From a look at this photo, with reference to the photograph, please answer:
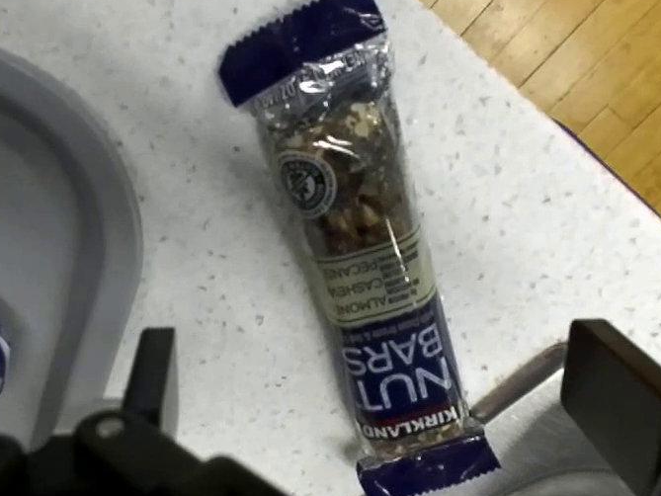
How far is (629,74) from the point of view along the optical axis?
108.6cm

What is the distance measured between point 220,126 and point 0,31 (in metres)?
0.067

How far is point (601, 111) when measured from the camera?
1.105m

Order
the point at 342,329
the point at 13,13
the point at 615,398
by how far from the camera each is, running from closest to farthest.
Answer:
the point at 615,398, the point at 13,13, the point at 342,329

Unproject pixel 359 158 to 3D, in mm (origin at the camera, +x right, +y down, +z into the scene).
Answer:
(7, -24, 198)

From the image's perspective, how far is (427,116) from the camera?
8.41 inches

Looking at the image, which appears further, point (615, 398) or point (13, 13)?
point (13, 13)

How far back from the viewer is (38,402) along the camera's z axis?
0.781 feet

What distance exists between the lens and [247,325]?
236 mm

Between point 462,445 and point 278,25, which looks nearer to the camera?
point 278,25

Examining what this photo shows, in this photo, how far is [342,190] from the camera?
0.202 meters

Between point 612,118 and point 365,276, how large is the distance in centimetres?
100.1

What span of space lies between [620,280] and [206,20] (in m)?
0.150

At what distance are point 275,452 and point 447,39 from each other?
149 millimetres

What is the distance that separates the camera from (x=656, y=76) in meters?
1.090

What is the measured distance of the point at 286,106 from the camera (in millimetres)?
195

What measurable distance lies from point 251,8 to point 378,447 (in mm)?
142

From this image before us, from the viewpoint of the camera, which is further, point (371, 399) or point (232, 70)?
point (371, 399)

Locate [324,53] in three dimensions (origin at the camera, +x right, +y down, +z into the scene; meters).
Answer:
(-0.002, -0.051, 0.194)

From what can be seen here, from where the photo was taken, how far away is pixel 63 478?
10.3 centimetres

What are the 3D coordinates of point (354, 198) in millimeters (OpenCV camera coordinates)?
(6, -14, 203)

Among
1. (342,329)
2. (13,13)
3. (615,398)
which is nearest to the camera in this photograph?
(615,398)

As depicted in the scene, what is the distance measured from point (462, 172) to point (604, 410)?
0.300 ft
